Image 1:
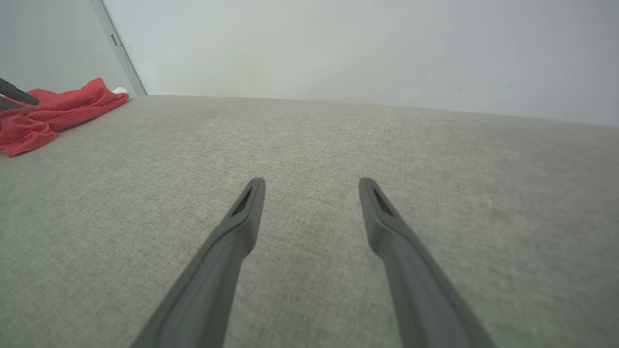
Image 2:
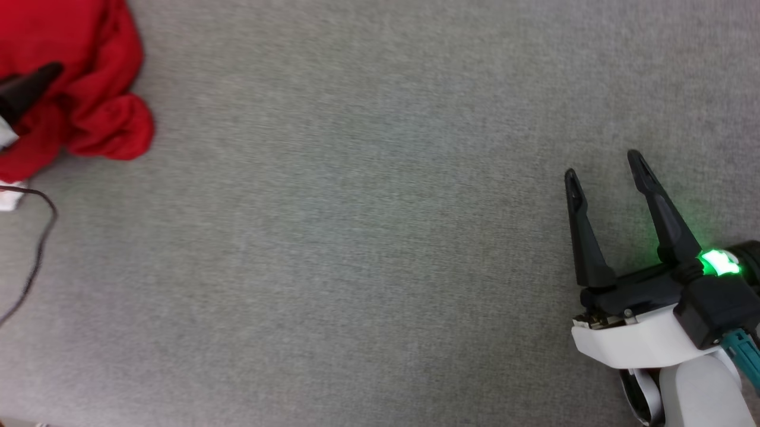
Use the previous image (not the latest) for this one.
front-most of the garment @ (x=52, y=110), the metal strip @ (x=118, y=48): The garment.
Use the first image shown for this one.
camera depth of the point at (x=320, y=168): 163 mm.
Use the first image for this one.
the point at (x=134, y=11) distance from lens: 627 mm.
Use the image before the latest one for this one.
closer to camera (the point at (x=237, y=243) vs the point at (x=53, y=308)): The point at (x=237, y=243).
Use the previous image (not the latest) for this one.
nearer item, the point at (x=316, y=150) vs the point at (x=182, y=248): The point at (x=182, y=248).
